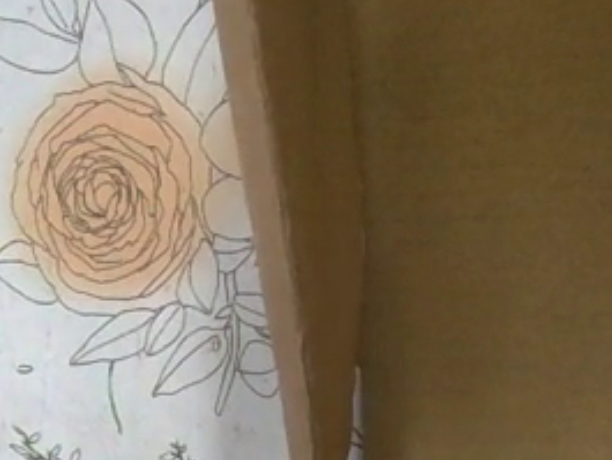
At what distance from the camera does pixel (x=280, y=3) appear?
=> 122 millimetres.
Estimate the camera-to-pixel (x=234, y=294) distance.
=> 172 millimetres.
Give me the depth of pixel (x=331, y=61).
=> 148 millimetres.
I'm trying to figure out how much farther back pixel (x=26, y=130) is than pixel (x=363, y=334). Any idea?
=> 26 millimetres.
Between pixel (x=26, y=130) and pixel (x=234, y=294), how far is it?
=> 50 millimetres.
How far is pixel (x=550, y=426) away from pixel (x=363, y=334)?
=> 33 millimetres.
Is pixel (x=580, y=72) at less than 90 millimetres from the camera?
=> No.
